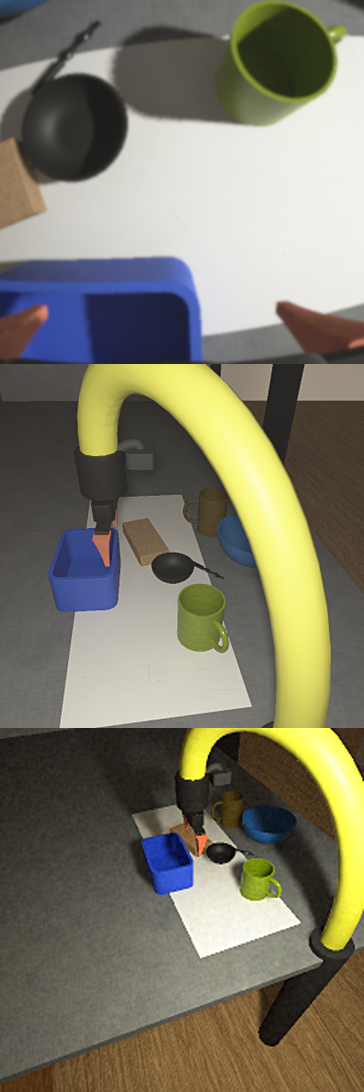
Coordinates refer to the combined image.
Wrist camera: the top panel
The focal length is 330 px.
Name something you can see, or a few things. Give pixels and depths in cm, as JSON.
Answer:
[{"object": "mug", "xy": [276, 63], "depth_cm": 27.4}, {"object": "bowl", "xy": [75, 127], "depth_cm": 26.6}, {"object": "bin", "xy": [100, 315], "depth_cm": 26.4}]

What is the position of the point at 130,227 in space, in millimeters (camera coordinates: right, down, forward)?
(-42, 38, 270)

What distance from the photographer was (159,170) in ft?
0.89

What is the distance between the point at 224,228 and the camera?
0.894 ft

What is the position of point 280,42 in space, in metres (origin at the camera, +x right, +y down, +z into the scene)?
(0.084, -0.116, 0.250)

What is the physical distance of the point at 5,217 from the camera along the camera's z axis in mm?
238

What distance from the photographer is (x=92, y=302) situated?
264mm

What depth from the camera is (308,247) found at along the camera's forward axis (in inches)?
10.83

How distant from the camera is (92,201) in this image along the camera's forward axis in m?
0.27

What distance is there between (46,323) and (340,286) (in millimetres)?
274

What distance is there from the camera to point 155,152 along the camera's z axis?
0.27 meters

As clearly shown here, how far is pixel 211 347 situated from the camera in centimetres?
27.0
